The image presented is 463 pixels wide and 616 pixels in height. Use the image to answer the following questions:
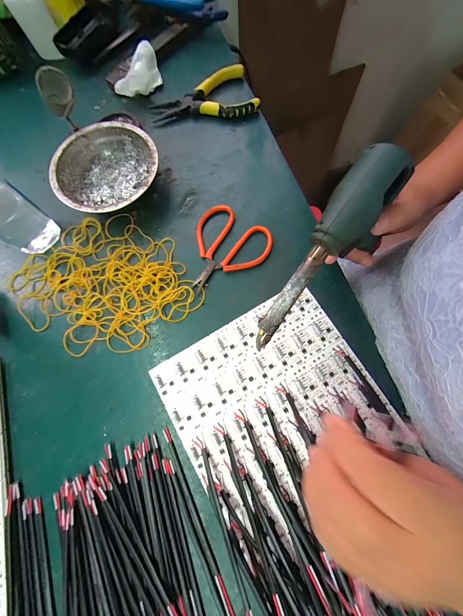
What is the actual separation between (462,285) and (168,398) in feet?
0.892

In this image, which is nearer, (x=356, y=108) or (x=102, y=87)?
(x=102, y=87)

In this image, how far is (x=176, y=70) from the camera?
1.186 ft

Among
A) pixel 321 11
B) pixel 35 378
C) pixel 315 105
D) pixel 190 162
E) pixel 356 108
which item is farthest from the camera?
pixel 356 108

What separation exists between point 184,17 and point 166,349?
0.470 meters

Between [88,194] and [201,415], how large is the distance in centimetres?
30.7

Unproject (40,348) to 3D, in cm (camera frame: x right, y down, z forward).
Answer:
(-21.9, 4.5, 28.1)

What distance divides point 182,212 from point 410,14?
2.399 feet

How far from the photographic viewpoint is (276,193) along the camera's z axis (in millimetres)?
313

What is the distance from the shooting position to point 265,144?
325 millimetres

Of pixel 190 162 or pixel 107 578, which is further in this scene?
pixel 190 162

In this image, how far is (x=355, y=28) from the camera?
1.624 ft

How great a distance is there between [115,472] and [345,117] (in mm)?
970

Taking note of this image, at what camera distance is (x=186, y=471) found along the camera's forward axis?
0.809 feet

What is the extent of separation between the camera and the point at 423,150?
0.723 metres

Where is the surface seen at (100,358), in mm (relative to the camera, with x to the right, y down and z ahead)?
(-147, 56, 275)

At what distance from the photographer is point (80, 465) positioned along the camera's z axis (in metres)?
0.250

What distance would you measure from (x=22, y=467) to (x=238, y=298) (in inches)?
11.16

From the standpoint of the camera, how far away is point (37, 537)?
0.235 metres

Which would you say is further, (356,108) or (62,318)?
(356,108)

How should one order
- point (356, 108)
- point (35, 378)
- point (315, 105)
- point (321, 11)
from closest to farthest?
point (35, 378) < point (321, 11) < point (315, 105) < point (356, 108)

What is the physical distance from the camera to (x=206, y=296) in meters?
0.289

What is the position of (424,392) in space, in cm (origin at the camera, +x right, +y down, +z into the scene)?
(17.5, 7.7, 22.0)
